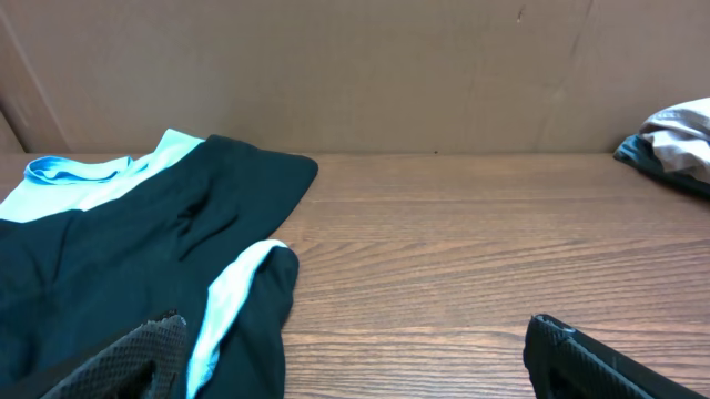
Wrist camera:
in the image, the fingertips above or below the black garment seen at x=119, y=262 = Below
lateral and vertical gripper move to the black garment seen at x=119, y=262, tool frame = Left 21.0 centimeters, then down 11.7 centimeters
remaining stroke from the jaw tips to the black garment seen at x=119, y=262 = 18.9 centimeters
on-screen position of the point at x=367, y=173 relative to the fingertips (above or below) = Above
